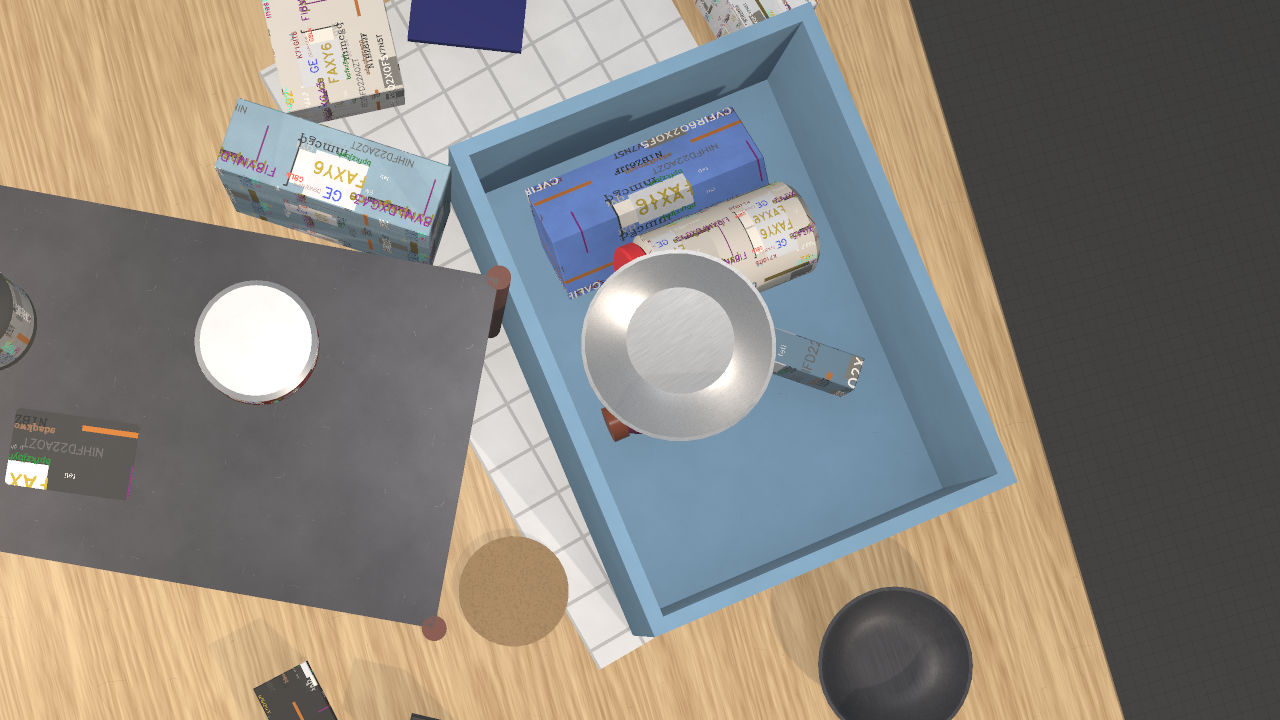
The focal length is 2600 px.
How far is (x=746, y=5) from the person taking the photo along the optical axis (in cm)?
209.3

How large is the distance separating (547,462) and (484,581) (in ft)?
0.367

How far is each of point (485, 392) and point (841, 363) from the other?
298 millimetres

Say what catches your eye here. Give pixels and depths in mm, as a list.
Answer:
- card [72, 454]: 1814 mm
- box [334, 184]: 1955 mm

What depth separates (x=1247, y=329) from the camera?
117.60 inches

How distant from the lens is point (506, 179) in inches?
84.69

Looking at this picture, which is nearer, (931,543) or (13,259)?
(13,259)

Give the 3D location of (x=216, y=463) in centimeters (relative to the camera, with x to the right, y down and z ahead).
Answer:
(-29.7, 7.3, 182.2)

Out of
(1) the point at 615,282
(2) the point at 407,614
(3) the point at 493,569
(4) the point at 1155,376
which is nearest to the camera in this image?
(2) the point at 407,614

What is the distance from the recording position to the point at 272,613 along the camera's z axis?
7.000 feet

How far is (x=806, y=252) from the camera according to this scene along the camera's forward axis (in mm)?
2078

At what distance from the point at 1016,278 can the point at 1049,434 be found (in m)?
0.182

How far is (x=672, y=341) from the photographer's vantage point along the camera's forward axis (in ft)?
6.694

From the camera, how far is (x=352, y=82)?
2110 millimetres

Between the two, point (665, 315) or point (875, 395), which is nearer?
point (665, 315)

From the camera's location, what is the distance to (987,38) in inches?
118.01

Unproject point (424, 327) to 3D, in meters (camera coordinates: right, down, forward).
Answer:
(-0.153, -0.023, 1.843)

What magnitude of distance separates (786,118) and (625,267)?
0.263 m
